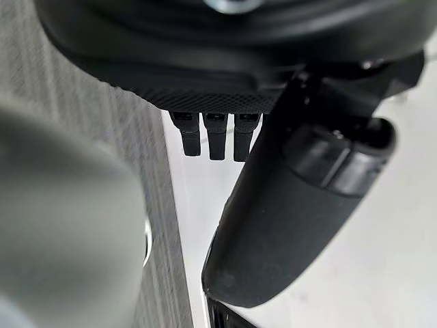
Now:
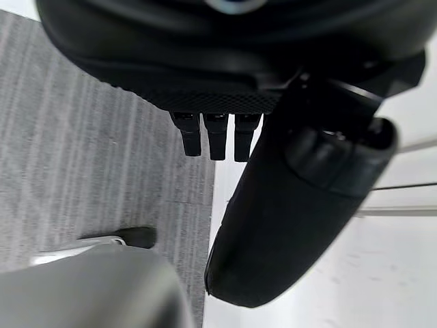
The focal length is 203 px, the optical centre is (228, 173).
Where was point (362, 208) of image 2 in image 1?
hidden
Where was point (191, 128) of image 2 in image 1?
on the gripper
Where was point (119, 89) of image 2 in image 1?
[19, 37]
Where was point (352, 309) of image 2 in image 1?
hidden
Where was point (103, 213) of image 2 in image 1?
hidden
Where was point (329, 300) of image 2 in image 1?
hidden
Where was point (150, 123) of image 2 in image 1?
[71, 74]
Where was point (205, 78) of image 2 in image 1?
on the gripper
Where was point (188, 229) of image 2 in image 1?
[149, 183]
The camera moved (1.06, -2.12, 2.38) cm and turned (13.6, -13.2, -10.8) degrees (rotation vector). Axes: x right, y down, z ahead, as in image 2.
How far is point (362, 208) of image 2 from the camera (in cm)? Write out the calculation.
In image 1: hidden, so can't triangulate
Depth ≈ 25.3 cm
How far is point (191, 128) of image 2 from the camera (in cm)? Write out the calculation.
In image 1: it moves with the camera, so can't triangulate
Depth ≈ 13.3 cm
